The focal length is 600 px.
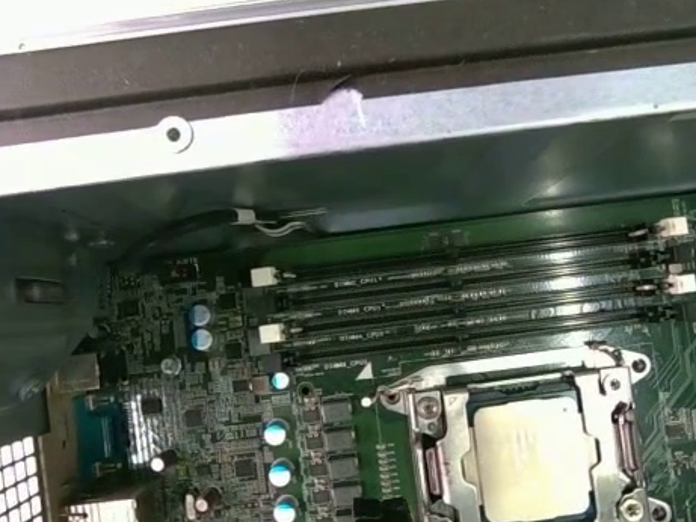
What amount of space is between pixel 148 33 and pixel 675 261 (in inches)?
7.74

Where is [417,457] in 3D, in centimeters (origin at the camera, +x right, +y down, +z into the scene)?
(2.5, 7.2, 21.6)

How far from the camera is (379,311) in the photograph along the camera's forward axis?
22.5 cm

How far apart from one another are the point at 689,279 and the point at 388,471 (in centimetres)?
12.8

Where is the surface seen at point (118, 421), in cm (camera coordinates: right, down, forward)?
(-8.6, 6.0, 22.0)

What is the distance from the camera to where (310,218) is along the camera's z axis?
201 millimetres

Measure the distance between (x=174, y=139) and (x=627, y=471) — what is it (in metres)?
0.21

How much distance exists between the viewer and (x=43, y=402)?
193mm

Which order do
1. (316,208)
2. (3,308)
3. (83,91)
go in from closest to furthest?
(83,91) → (3,308) → (316,208)

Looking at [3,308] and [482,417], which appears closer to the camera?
[3,308]

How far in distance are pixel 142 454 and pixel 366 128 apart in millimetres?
185

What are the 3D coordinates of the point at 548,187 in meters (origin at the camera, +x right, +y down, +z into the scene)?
(0.065, -0.023, 0.193)

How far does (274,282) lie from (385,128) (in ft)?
0.44

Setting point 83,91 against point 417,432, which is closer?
point 83,91

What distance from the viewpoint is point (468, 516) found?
212 mm

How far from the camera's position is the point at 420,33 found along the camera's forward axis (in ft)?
0.26

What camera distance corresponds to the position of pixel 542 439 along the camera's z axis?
214 mm

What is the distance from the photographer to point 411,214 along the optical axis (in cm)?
20.6

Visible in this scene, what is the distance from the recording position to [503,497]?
21.2 centimetres

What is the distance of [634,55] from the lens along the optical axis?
81mm

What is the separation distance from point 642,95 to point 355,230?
144 mm

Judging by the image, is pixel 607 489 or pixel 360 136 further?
pixel 607 489

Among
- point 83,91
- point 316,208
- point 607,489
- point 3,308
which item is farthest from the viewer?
point 607,489
